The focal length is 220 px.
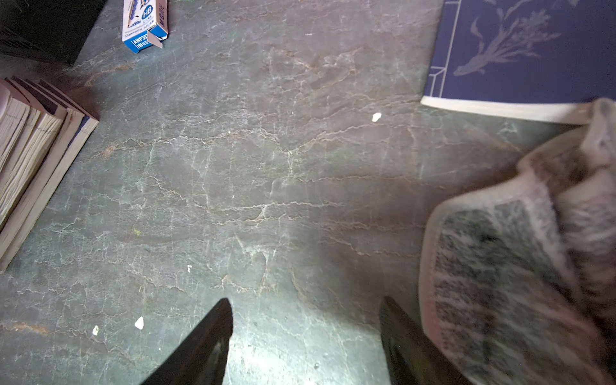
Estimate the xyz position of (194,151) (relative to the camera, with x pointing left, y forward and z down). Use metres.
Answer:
(0.101, 0.200, -0.033)

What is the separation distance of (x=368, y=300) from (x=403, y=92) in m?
0.137

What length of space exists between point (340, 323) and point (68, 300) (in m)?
0.254

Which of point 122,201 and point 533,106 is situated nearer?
point 533,106

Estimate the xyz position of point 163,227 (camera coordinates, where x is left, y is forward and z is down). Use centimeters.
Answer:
(12.4, 19.1, 3.1)

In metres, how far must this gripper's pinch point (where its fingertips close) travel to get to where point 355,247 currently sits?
0.061

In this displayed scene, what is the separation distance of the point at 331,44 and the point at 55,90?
13.92 inches

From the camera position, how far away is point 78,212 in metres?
0.225

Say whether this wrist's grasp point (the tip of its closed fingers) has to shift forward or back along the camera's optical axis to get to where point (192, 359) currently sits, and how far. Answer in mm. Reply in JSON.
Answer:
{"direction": "back", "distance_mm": 30}

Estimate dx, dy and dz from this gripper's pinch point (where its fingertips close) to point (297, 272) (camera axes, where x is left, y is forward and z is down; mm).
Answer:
(5, 56, 3)

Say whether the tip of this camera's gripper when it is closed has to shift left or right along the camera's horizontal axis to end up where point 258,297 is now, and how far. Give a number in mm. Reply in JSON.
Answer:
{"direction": "left", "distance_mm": 33}

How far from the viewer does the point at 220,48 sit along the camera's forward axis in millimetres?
219

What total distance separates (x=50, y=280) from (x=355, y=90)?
0.335 meters

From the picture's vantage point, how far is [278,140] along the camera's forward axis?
178 mm

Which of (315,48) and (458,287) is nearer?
(458,287)

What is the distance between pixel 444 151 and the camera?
14.2cm

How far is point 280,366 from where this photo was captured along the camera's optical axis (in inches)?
5.57

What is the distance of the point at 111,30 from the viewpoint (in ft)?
0.926

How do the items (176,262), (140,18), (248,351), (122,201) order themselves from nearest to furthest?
(248,351) → (176,262) → (122,201) → (140,18)

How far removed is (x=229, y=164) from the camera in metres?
0.186

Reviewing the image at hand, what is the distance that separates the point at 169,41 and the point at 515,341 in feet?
1.199

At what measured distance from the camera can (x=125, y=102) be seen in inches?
9.56

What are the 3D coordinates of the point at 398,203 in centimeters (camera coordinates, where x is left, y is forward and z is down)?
(-6.3, 14.3, 0.8)

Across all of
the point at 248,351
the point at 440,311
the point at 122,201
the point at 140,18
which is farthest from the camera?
the point at 140,18

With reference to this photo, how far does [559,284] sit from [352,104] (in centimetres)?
14.3

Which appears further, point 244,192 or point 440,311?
point 244,192

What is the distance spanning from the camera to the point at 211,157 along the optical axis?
0.193m
